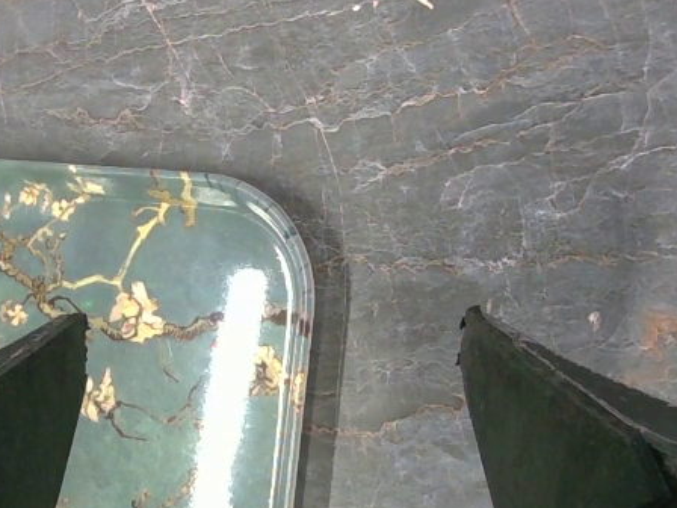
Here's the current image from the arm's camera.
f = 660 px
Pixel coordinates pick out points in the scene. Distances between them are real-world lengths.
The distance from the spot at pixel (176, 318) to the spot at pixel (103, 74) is 11.1 centimetres.
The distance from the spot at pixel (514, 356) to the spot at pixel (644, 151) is 12.9 centimetres.
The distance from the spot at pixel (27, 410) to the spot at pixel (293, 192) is 15.4 centimetres.
